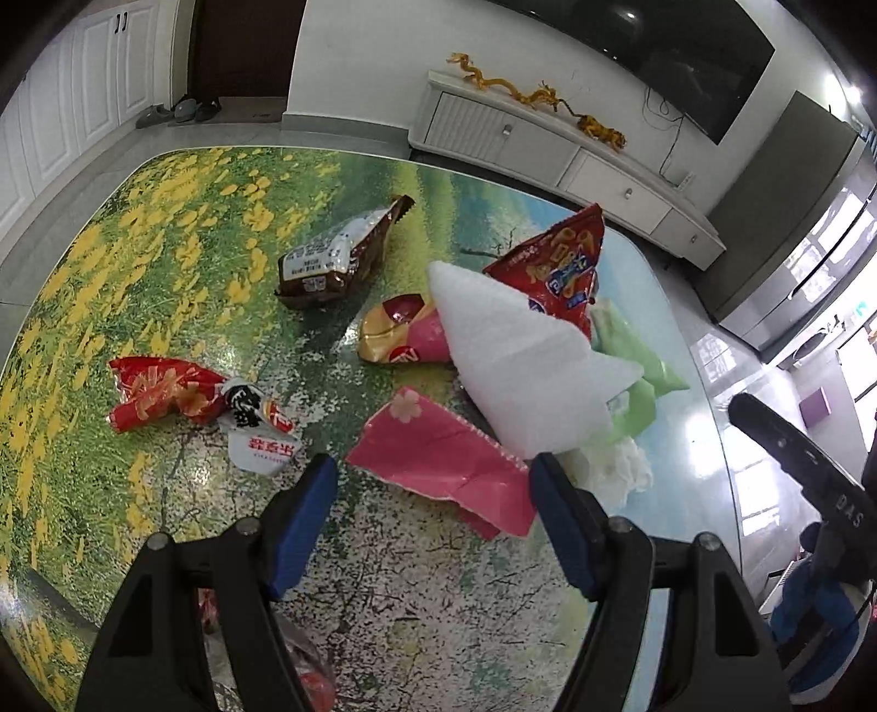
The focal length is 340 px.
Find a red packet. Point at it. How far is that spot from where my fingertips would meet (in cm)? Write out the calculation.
Where the fingertips would meet: pixel (433, 456), depth ≈ 13.1 cm
Red packet: pixel (415, 446), depth ≈ 11.7 cm
Forward = object depth - fingertip depth = 11.7 - 13.1 = -1.4 cm
Right of the fingertips ≈ -0.6 cm
Down from the fingertips ≈ -0.8 cm
Distance = √(forward² + right² + down²) = √((-1.4)² + (-0.6)² + (-0.8)²) = 1.7 cm
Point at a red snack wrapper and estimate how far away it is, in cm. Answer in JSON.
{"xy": [151, 384], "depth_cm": 10.5}
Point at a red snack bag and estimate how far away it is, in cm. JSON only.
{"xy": [552, 268], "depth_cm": 19.3}
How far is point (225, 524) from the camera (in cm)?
10.5
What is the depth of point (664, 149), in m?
1.157
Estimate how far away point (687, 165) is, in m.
1.198
